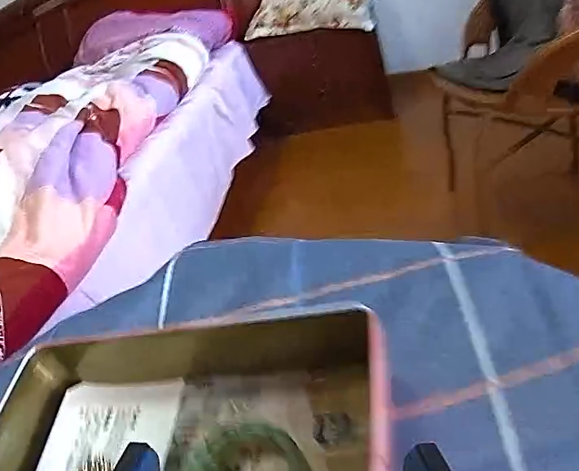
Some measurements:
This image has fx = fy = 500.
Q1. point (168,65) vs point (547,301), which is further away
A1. Point (168,65) is further away.

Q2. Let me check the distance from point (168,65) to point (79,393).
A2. Approximately 132.7 cm.

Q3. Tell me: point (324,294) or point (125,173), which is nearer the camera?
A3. I'd say point (324,294).

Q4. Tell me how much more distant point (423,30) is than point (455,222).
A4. By about 77.9 cm.

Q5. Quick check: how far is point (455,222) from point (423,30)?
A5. roughly 120.8 cm

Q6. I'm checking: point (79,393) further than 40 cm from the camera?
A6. no

